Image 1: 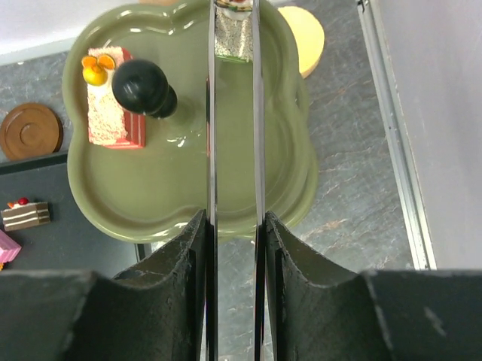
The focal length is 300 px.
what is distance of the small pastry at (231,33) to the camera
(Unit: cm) 16.7 cm
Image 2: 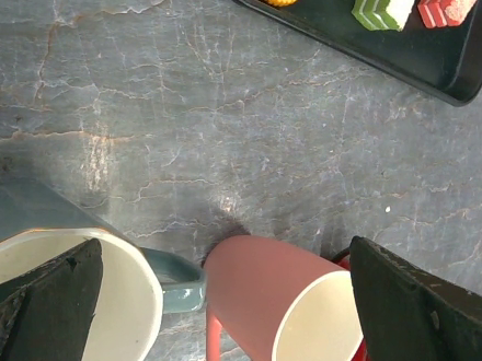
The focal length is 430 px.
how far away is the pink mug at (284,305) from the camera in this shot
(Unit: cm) 24.1 cm
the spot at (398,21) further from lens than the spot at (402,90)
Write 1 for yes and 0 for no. 0
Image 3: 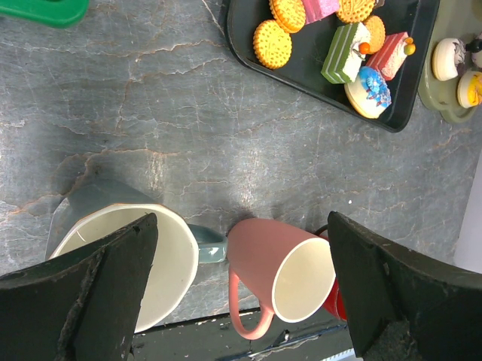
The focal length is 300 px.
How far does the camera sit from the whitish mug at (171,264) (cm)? 19.6 cm
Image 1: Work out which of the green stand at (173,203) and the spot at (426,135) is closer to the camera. the green stand at (173,203)
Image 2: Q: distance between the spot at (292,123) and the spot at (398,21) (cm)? 11.3 cm
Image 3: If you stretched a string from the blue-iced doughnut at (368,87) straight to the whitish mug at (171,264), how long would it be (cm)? 30.9 cm
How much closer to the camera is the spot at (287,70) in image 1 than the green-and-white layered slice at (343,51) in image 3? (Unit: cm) 14.7 cm
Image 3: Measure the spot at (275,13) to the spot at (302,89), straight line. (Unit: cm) 8.4 cm
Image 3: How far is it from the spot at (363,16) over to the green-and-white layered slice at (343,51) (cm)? 5.5 cm
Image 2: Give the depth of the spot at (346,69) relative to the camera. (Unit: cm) 36.6 cm
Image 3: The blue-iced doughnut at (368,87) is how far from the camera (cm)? 35.9 cm
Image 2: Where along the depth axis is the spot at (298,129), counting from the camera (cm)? 35.0 cm
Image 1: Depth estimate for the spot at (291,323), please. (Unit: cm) 6.8 cm
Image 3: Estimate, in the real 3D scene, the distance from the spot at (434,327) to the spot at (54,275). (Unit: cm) 9.1 cm
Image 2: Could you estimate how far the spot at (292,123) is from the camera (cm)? 34.5 cm
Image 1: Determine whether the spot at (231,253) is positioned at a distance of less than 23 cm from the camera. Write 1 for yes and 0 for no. 0
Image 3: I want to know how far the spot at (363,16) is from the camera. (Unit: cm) 35.7 cm
